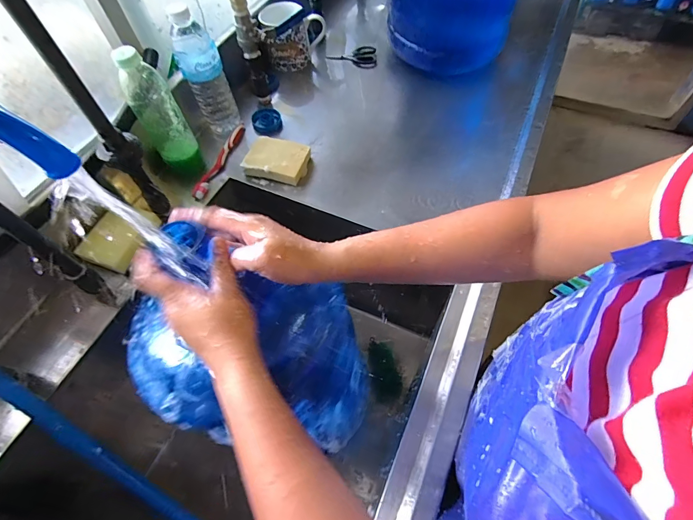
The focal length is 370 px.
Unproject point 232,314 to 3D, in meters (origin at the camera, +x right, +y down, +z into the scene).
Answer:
(-0.101, 0.049, 0.335)

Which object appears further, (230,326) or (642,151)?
(642,151)

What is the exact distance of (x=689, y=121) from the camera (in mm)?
1648

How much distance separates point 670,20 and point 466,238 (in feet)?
8.778

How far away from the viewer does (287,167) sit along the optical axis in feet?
2.033

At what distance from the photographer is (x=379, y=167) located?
0.649m

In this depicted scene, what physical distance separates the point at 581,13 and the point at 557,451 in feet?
9.025

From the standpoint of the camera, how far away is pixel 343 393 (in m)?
0.544

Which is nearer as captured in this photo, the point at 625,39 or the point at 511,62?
the point at 511,62

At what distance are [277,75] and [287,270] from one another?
610 mm

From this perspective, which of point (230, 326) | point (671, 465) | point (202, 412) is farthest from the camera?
point (202, 412)

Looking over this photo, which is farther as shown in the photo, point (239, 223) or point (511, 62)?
point (511, 62)

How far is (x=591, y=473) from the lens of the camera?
0.502 ft

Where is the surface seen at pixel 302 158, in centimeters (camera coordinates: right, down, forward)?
(-7.5, -17.4, 63.5)

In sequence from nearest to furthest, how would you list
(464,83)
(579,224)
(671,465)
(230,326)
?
(671,465)
(579,224)
(230,326)
(464,83)

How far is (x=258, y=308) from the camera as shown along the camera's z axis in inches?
14.89

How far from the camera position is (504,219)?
34.1cm

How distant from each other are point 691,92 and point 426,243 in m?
2.039

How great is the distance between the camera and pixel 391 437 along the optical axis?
755 mm

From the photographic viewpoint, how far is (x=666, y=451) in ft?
0.489

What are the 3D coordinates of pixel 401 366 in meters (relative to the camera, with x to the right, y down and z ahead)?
(0.123, 0.237, 0.826)

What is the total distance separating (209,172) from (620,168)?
73.25 inches

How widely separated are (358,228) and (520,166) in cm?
30.0
